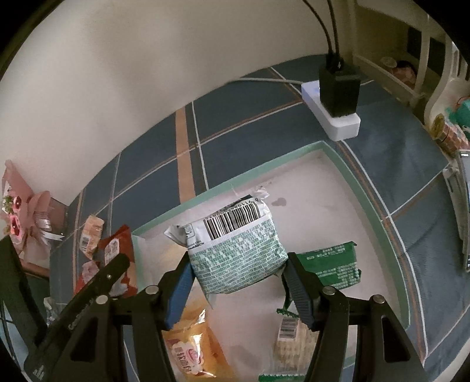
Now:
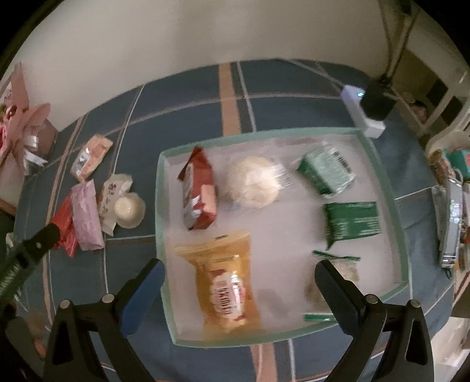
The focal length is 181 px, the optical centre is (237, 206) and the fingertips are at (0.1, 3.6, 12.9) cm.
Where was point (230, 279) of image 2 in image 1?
[185, 346]
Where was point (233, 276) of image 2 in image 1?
[187, 343]
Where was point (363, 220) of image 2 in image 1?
[332, 272]
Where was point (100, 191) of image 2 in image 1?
[103, 267]
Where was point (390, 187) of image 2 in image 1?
[379, 202]
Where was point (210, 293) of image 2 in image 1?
[173, 355]
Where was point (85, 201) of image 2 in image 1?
[91, 278]
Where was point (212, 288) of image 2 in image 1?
[172, 352]
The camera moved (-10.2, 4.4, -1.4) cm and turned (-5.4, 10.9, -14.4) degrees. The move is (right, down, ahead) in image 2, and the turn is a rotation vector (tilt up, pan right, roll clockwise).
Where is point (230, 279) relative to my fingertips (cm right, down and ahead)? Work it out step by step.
Match in image 1: (185, 346)
Lens distortion: too large to triangulate
Depth ≈ 14.3 cm
Right of the camera ≈ -0.6 cm
Down from the camera ≈ 6.2 cm
Offset = (right, down, depth) - fingertips = (-0.6, 6.2, 14.3) - (0.1, 3.6, 12.9) = (-0.7, 2.6, 1.4) cm
Would closing now pinch that exact spot? no
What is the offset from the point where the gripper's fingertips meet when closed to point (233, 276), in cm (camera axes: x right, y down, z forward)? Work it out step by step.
Match in image 1: (187, 343)
Lens distortion: too large to triangulate
Depth ≈ 14.5 cm
Right of the camera ≈ -0.4 cm
Down from the camera ≈ 6.0 cm
Offset = (right, down, depth) - fingertips = (-0.4, 6.0, 14.5) - (0.1, 3.6, 12.9) = (-0.5, 2.4, 1.6) cm
Would closing now pinch that exact spot? no
